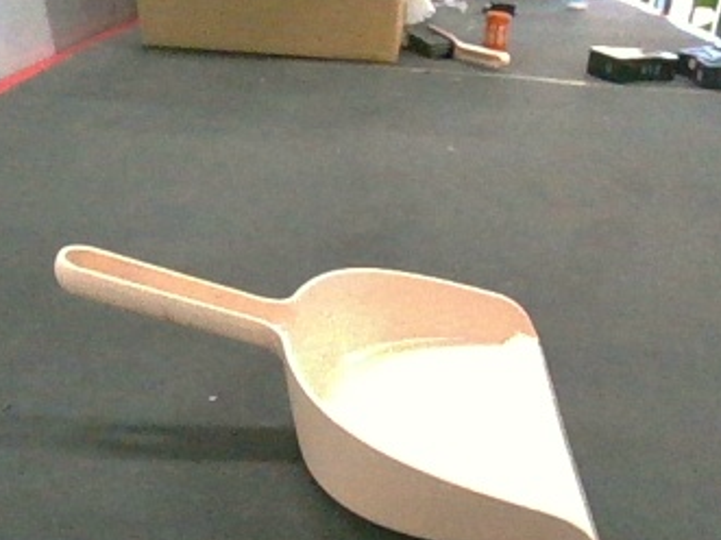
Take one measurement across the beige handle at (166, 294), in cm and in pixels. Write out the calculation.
Real size ≈ 12.0 cm
Opposite edges: (54, 263), (279, 326)
Apparent size = √((279 - 54)² + (326 - 263)²) = 234 px
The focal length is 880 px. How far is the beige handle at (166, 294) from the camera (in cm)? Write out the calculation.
Depth = focal length × real size / apparent size = 880 × 12.0 / 234 = 45.1 cm
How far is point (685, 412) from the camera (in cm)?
53.6
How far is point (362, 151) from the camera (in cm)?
106.5
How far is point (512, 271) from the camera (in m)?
0.73
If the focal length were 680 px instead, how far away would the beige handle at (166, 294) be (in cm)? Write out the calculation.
Depth = focal length × real size / apparent size = 680 × 12.0 / 234 = 34.9 cm
